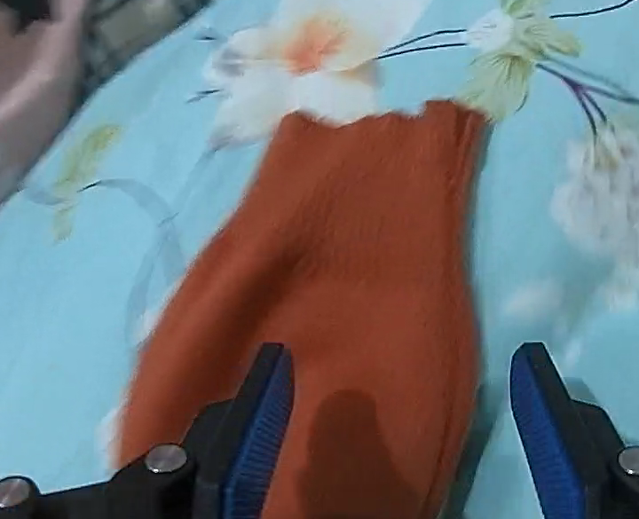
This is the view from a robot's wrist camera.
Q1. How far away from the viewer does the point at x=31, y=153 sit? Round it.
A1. 33 centimeters

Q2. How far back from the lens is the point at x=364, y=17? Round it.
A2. 22 centimeters

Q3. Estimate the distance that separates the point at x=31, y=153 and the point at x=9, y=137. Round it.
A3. 2 centimeters

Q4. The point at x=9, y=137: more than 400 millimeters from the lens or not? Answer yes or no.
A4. No

